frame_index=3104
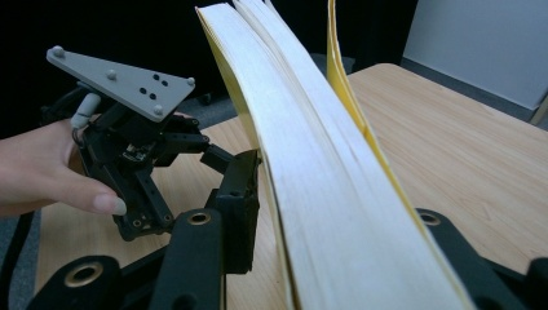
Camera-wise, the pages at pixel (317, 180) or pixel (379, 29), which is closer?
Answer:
the pages at pixel (317, 180)
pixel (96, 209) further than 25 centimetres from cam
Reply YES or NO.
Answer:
NO
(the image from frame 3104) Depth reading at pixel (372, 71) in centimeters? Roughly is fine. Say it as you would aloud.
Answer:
fifty-two centimetres
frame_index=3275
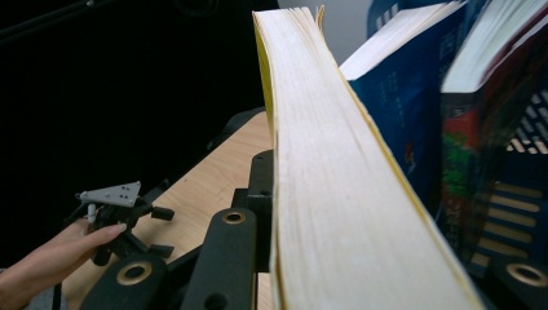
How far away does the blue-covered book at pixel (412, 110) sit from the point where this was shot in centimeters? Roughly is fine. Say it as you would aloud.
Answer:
twenty-seven centimetres
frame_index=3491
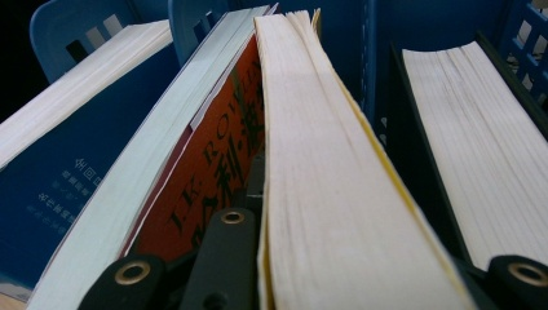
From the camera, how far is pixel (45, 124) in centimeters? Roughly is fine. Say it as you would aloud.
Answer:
eleven centimetres
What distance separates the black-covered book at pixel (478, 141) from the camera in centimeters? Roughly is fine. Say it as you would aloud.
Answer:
eleven centimetres
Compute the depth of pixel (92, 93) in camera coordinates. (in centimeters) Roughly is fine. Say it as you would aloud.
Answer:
thirteen centimetres
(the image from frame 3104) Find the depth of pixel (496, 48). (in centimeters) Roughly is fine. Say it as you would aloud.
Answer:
one hundred twenty-two centimetres
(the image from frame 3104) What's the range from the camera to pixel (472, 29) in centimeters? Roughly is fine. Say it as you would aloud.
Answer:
one hundred twenty-six centimetres
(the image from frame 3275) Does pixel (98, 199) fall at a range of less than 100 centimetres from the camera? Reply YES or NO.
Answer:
YES
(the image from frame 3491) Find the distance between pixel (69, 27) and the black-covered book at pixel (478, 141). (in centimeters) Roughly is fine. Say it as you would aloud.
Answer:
twenty-one centimetres
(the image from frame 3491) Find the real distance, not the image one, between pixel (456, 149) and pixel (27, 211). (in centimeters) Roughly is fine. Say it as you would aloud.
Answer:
sixteen centimetres
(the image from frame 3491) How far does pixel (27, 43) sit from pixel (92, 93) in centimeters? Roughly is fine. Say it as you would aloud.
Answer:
one hundred fifty-one centimetres
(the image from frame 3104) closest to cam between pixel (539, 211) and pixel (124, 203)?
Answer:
pixel (124, 203)
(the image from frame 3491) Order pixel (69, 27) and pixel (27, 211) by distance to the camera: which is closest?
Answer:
pixel (27, 211)
